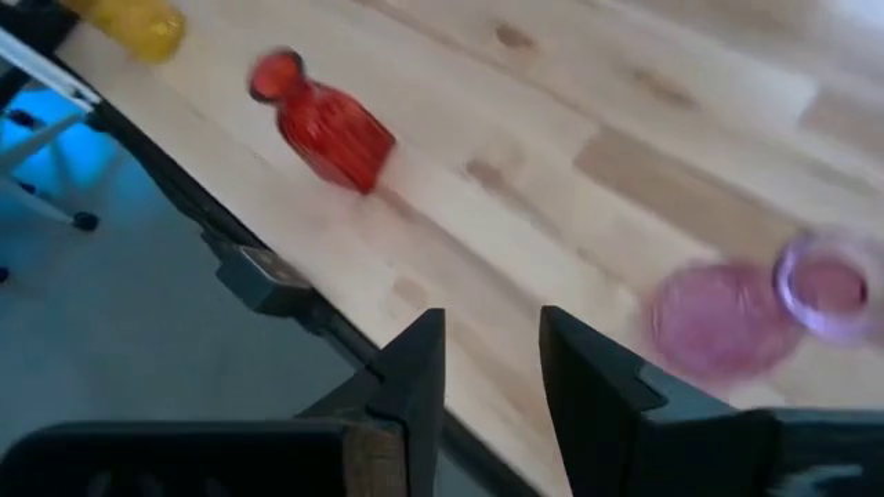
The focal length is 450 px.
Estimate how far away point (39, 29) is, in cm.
47.8
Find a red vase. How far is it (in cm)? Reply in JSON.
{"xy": [336, 135], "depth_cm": 29.7}
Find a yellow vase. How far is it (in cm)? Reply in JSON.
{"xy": [142, 22], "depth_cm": 41.0}
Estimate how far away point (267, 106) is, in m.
0.40
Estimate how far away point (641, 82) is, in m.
0.32
